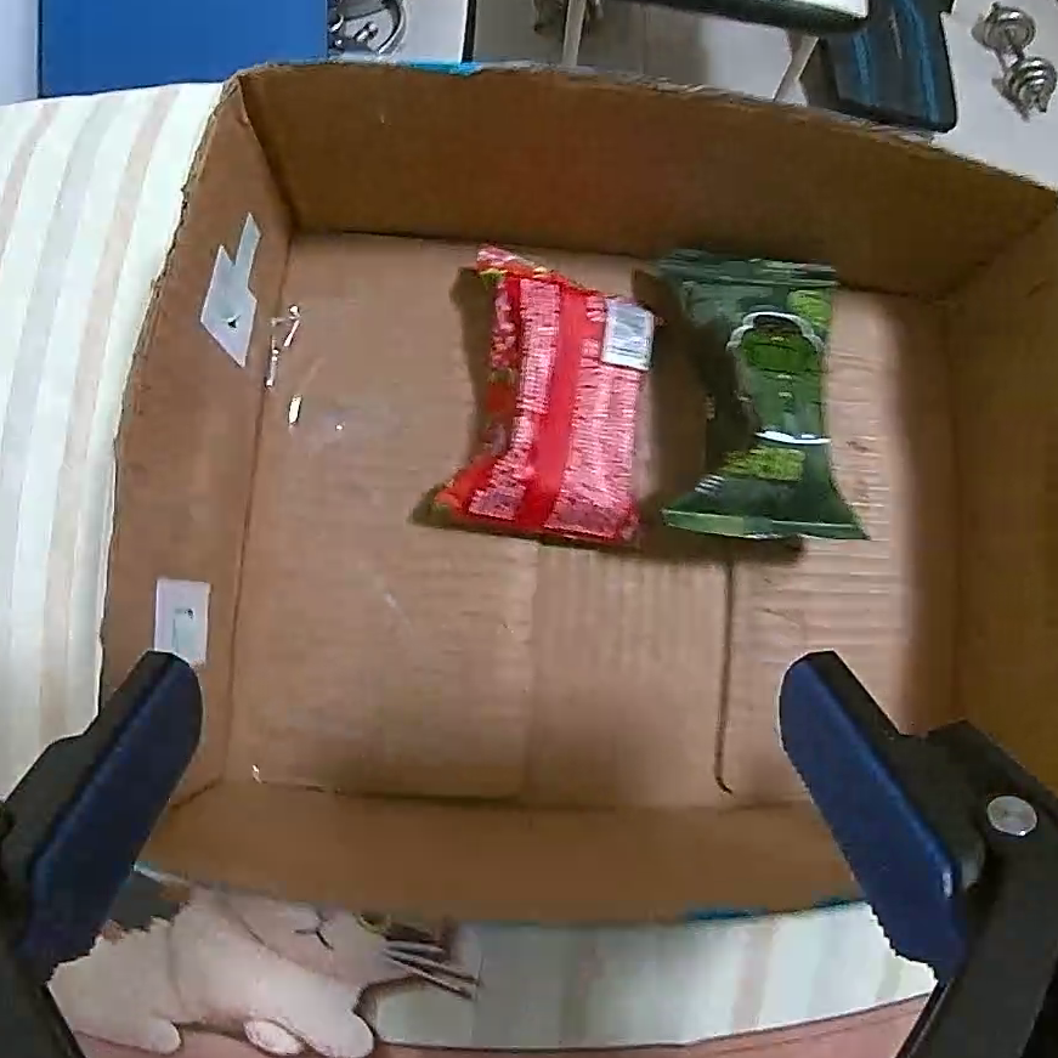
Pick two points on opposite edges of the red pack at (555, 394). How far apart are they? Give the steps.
Real size: about 9.8 cm
Opposite edges: (532, 535), (574, 283)
Apparent size = sqrt((574 - 532)^2 + (535 - 283)^2) = 255 px
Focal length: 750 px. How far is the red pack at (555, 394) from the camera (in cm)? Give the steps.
Depth = focal length * real size / apparent size = 750 * 9.8 / 255 = 28.8 cm
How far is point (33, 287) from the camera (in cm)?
31.7
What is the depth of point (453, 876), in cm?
19.4
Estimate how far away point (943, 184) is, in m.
0.24
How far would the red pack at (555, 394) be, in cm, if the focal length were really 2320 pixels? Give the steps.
Depth = focal length * real size / apparent size = 2320 * 9.8 / 255 = 89.2 cm
